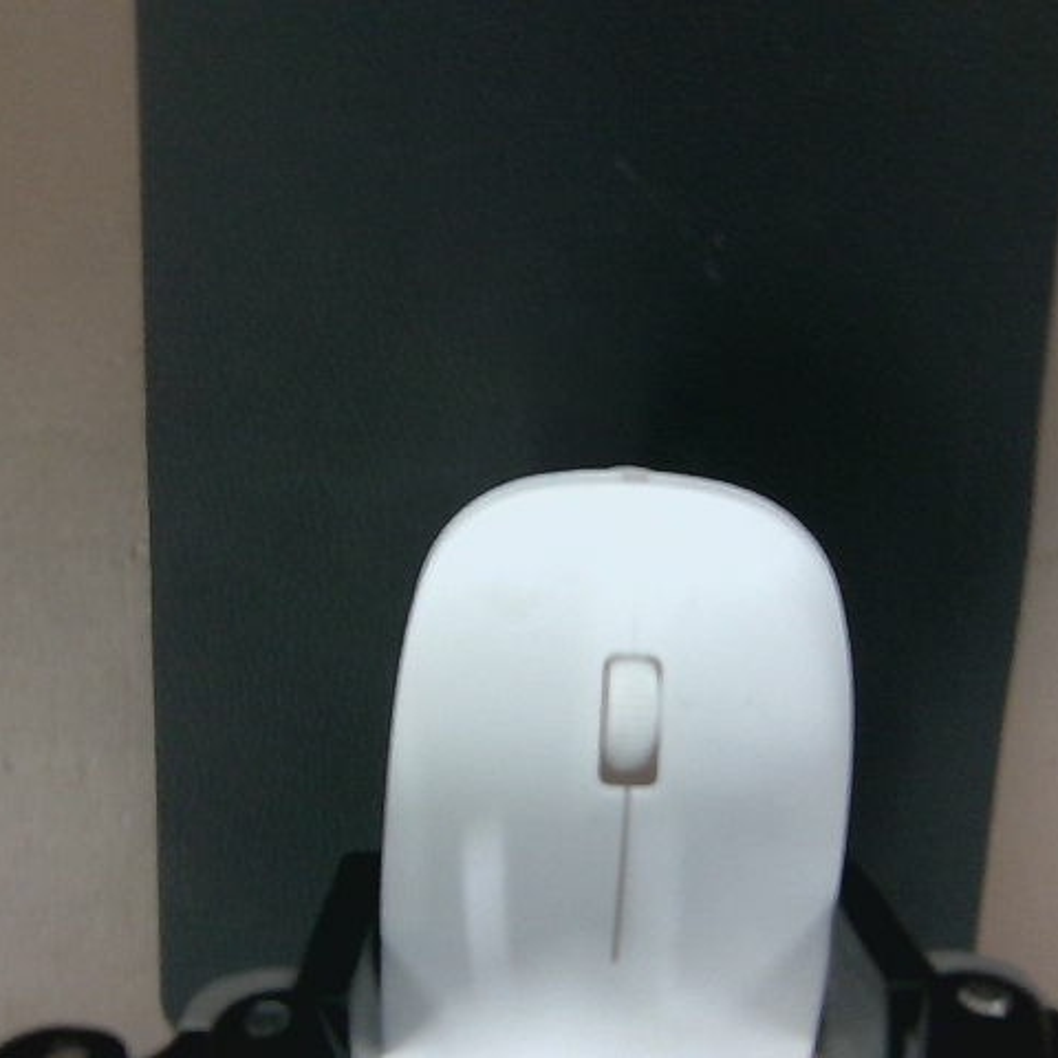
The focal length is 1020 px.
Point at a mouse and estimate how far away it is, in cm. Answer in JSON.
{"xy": [620, 761], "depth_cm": 12.4}
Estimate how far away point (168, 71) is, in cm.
17.4
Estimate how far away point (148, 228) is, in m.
0.178
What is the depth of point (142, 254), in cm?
17.9
